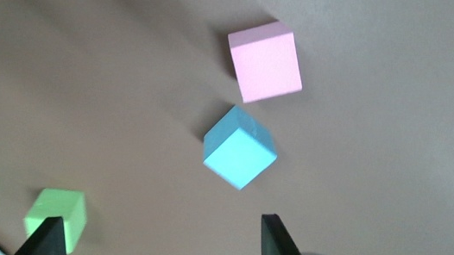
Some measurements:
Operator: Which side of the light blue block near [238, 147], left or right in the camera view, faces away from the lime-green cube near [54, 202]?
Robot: right
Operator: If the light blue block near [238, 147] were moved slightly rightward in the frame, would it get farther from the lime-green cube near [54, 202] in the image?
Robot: yes
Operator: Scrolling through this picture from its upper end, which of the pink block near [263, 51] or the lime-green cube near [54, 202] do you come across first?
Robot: the pink block
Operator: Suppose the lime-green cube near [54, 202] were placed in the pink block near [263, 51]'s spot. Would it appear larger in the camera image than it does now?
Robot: yes
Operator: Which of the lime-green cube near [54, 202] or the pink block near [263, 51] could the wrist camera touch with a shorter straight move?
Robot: the pink block
